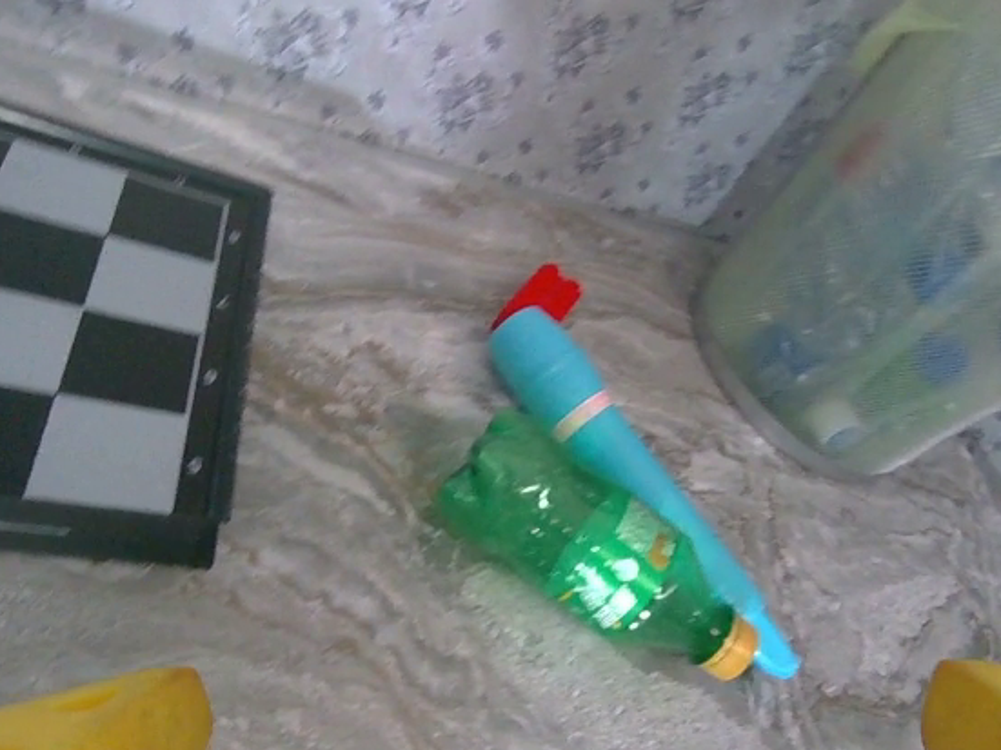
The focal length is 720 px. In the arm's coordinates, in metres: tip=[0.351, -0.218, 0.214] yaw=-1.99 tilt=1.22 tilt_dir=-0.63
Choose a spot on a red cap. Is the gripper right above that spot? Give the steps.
Red cap: pixel (544, 293)
Spot straight below the gripper: below the image
Offset right in the image ≈ 0.079 m
Offset up in the image ≈ 0.316 m
Image right, in the arm's axes = (cos(yaw), sin(yaw)) = (cos(-1.99), sin(-1.99)) = (-0.407, -0.913)
Image up, in the arm's axes = (-sin(yaw), cos(yaw)) = (0.913, -0.407)
Move = offset right × image right + offset up × image up = 0.079 × (-0.407, -0.913) + 0.316 × (0.913, -0.407) = (0.256, -0.201) m
Goal = tip + move = (0.351, -0.218) + (0.256, -0.201) = (0.607, -0.419) m
Length of the move = √(0.256² + (-0.201)²) = 0.325 m
Lined up (within 0.02 m)? 0.325 ≥ 0.02, so no
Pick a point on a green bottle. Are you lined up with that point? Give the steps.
Green bottle: pixel (589, 554)
Spot straight below the gripper: below the image
Offset right in the image ≈ 0.092 m
Offset up in the image ≈ 0.125 m
Image right, in the arm's axes = (cos(yaw), sin(yaw)) = (cos(-1.99), sin(-1.99)) = (-0.407, -0.913)
Image up, in the arm's axes = (-sin(yaw), cos(yaw)) = (0.913, -0.407)
Move = offset right × image right + offset up × image up = 0.092 × (-0.407, -0.913) + 0.125 × (0.913, -0.407) = (0.077, -0.135) m
Goal = tip + move = (0.351, -0.218) + (0.077, -0.135) = (0.428, -0.353) m
Length of the move = √(0.077² + (-0.135)²) = 0.155 m
Lined up (within 0.02 m)? 0.155 ≥ 0.02, so no
